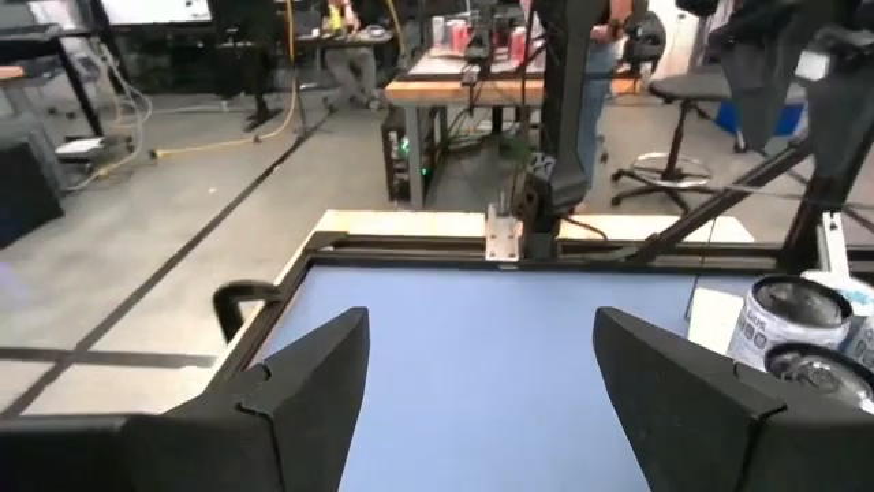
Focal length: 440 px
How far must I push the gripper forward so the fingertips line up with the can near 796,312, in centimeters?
approximately 16.5 cm

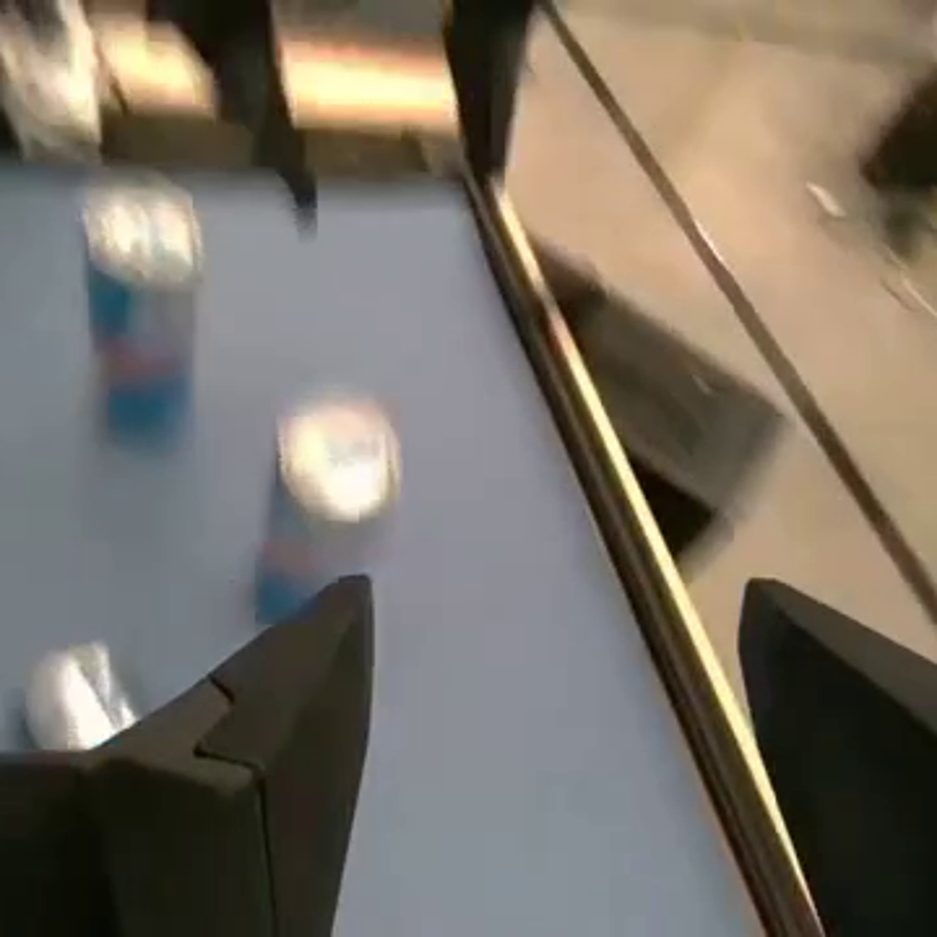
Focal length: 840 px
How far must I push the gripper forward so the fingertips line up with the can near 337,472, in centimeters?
approximately 23.0 cm

